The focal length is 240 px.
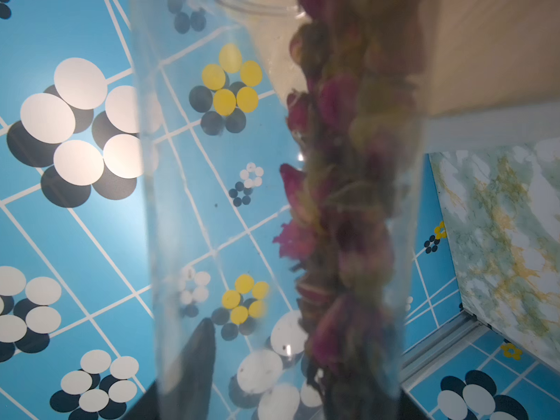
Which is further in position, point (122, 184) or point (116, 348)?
point (116, 348)

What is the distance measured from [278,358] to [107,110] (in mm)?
342

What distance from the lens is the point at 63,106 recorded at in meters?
0.274

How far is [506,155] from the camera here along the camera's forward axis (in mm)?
303

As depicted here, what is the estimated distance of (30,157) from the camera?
0.279 meters

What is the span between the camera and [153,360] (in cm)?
39.8

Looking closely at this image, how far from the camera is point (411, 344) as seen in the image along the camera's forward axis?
550 millimetres

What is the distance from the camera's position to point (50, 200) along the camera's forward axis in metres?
0.298

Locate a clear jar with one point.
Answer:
[215, 182]

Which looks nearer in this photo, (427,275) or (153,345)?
(153,345)

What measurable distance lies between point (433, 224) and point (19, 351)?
71.0cm

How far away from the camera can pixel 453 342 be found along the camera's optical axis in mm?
525

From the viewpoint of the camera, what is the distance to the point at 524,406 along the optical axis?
1.382ft

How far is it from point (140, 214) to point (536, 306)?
0.602 m

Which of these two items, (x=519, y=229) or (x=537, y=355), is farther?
(x=537, y=355)

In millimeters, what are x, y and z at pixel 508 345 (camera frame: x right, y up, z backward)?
(434, -242, -481)

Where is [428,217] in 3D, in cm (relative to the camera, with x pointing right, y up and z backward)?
(28.5, -1.3, -46.8)

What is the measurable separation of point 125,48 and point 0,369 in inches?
18.04

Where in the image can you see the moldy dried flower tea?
(341, 218)
